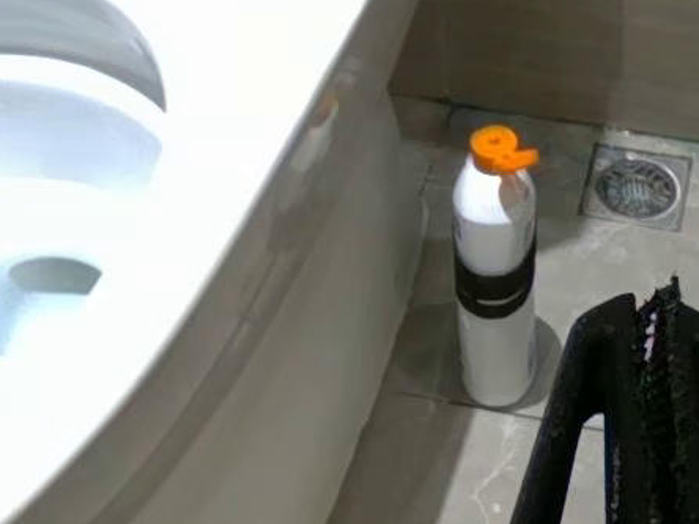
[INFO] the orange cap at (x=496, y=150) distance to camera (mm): 637
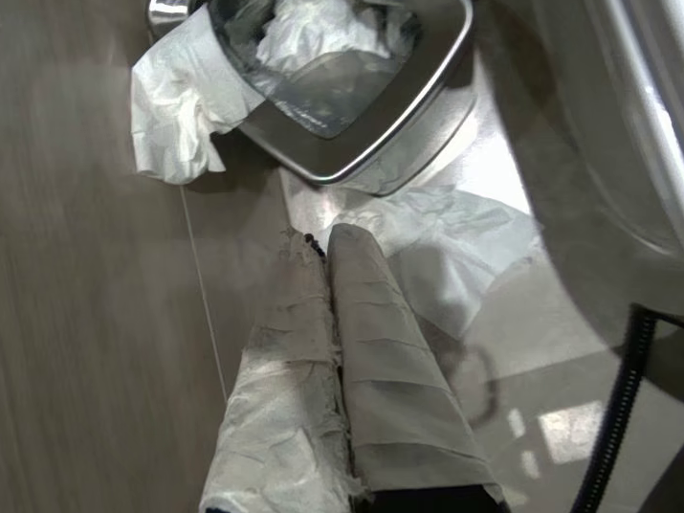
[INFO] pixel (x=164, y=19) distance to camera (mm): 503
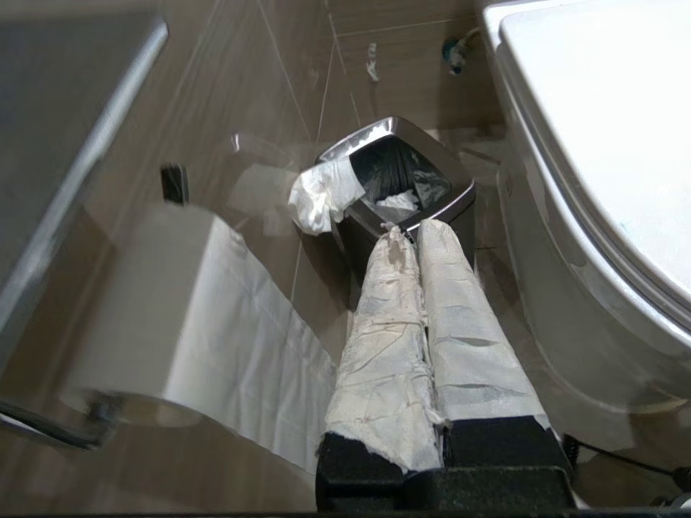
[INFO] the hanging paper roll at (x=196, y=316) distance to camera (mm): 242
